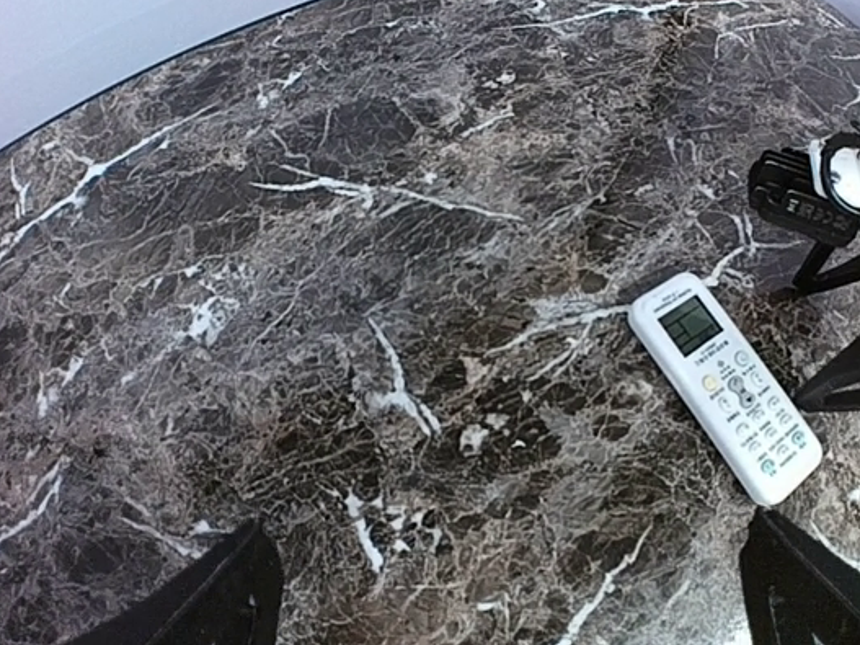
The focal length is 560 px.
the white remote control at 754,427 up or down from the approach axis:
down
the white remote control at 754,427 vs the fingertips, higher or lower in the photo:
higher
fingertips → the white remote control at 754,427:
20.8cm
